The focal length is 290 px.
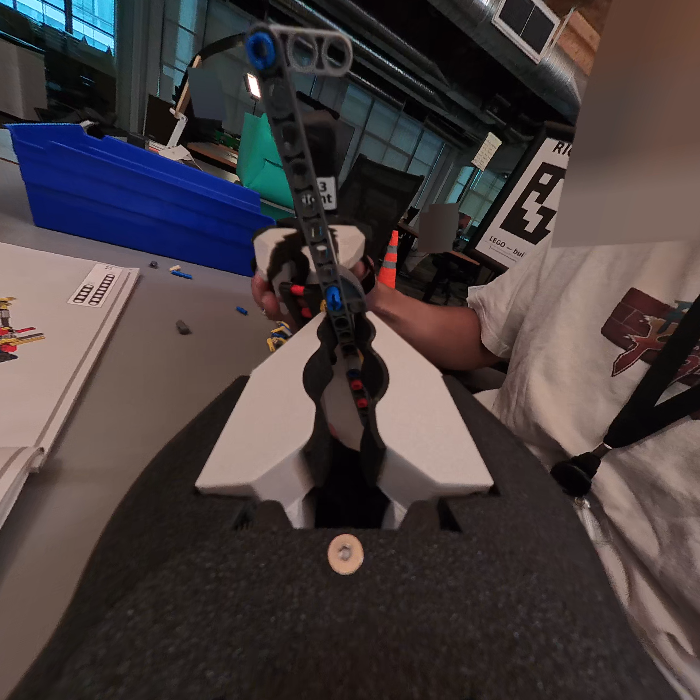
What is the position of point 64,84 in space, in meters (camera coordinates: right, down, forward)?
(-3.949, -3.677, 4.061)

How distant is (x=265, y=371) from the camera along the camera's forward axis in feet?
0.32

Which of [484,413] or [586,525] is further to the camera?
[586,525]

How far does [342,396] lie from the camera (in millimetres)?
314

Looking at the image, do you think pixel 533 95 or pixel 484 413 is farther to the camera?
pixel 533 95

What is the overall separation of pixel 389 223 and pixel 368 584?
1.32 meters

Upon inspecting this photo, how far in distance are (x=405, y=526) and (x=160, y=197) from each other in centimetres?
46.7

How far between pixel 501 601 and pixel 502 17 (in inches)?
172.19

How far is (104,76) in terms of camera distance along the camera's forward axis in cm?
438.6

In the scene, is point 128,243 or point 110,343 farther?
point 128,243

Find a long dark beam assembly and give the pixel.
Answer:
[303, 181]

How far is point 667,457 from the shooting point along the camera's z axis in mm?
234

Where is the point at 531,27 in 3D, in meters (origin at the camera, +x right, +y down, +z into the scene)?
(1.740, -3.100, 2.823)

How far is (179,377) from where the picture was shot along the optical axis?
9.79 inches

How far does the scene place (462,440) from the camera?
0.07 meters

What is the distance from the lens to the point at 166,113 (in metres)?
4.53

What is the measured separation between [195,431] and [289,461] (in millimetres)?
28

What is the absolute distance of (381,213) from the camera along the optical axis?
1.27 m
